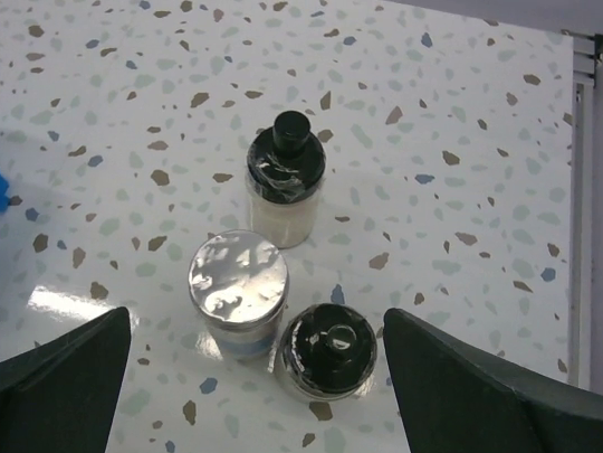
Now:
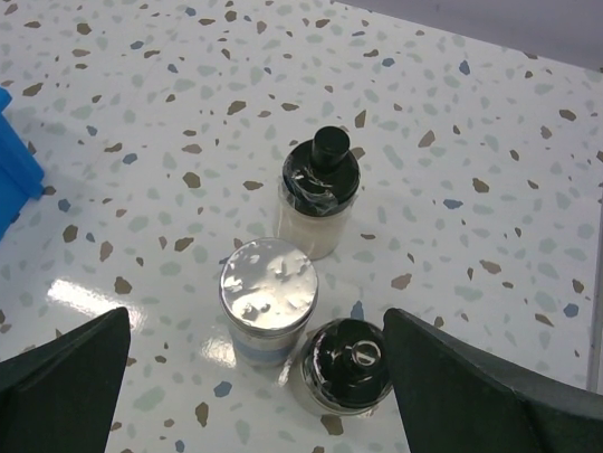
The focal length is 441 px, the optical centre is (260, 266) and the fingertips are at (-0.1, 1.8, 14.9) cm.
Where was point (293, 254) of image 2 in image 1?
[261, 244]
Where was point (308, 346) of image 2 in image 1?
[286, 335]
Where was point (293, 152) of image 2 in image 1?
[255, 140]
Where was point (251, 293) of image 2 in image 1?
[220, 288]
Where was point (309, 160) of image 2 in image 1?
[272, 147]
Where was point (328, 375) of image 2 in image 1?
[308, 362]
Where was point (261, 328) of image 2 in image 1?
[234, 322]
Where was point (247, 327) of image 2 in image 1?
[219, 322]
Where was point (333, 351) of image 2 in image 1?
[311, 338]
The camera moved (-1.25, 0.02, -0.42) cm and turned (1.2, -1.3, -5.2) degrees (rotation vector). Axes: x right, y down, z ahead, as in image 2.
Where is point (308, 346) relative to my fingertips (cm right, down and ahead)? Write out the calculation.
Match in image 1: (286, 335)
Lens distortion: small
With the camera's turn undone = (286, 335) rotated by (-1.2, 1.3, 5.2) degrees = (289, 347)
Disparity in x = 289 − 308 = -19 px
Pixels from centre = 289 − 260 = 29 px
Depth = (focal length × move right − pixels from centre × move ahead) / disparity = (441 × (-1.25) − 29 × (-0.42)) / (-19) = (-551.25 − (-12.18)) / (-19) = -539.07 / (-19) = 28.4 cm
Right of the camera = (x − centre x) × depth / focal length = (308 − 260) × 28.4 / 441 = 3.1 cm
Down from the camera = (y − centre y) × depth / focal length = (346 − 266) × 28.4 / 441 = 5.2 cm
Offset = (right, down, depth) − fingertips = (3.1, 5.2, 28.4) − (-0.1, 1.8, 14.9) = (3.2, 3.4, 13.5) cm
If I closed now, would that point be between the fingertips? no
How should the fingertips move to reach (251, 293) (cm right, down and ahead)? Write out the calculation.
Match in image 1: (220, 288)
Lens distortion: small
With the camera's turn undone = (220, 288) rotated by (-1.2, 1.3, 5.2) degrees = (228, 294)
Disparity in x = 228 − 251 = -23 px
Pixels from centre = 228 − 260 = -32 px
Depth = (focal length × move right − pixels from centre × move ahead) / disparity = (441 × (-1.25) − (-32) × (-0.42)) / (-23) = (-551.25 − 13.44) / (-23) = -564.69 / (-23) = 24.6 cm
Right of the camera = (x − centre x) × depth / focal length = (251 − 260) × 24.6 / 441 = -0.5 cm
Down from the camera = (y − centre y) × depth / focal length = (293 − 266) × 24.6 / 441 = 1.5 cm
Offset = (right, down, depth) − fingertips = (-0.5, 1.5, 24.6) − (-0.1, 1.8, 14.9) = (-0.4, -0.3, 9.7) cm
If I closed now, would that point be between the fingertips? no
